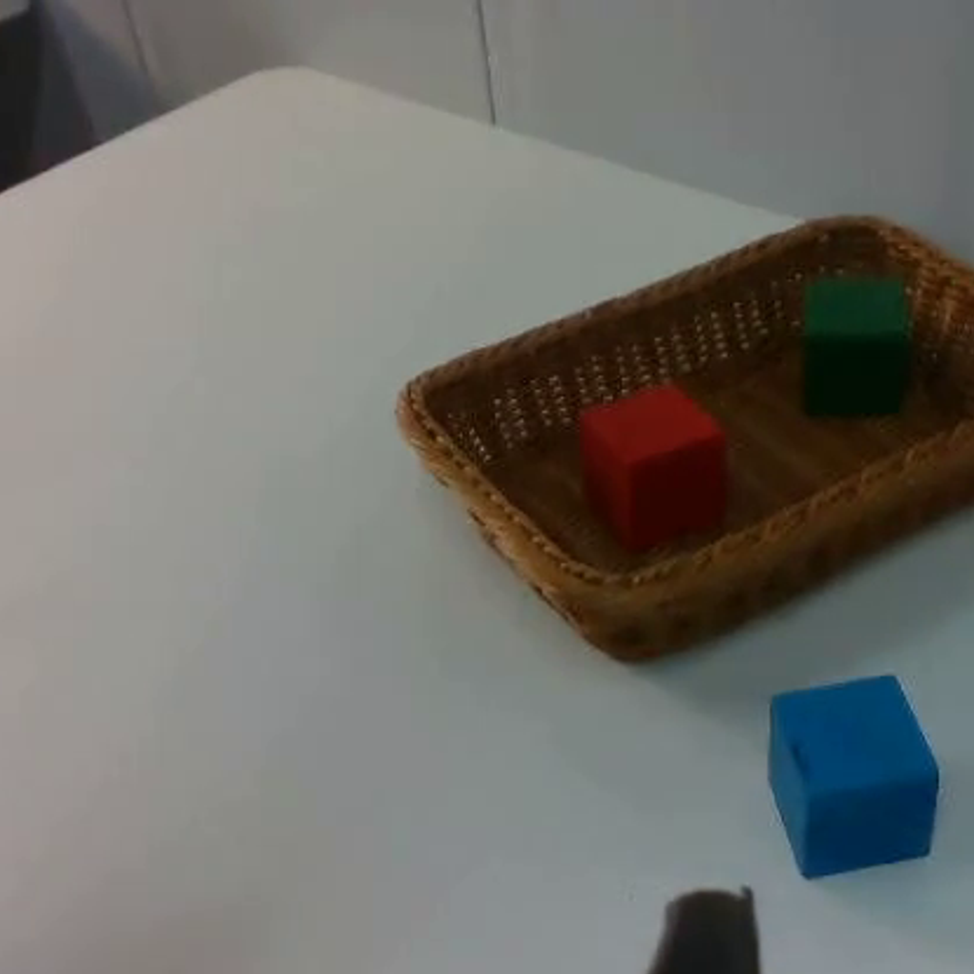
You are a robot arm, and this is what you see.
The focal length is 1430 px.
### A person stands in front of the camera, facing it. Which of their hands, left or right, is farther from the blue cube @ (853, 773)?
right

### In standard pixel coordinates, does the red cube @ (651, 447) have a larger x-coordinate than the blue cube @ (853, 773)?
no

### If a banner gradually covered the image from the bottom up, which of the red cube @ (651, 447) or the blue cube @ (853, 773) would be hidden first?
the blue cube

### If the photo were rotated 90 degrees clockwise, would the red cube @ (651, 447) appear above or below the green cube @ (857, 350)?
above

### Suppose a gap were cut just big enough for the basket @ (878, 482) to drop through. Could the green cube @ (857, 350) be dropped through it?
yes

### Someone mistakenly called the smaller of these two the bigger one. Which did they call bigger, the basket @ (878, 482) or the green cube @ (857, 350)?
the green cube

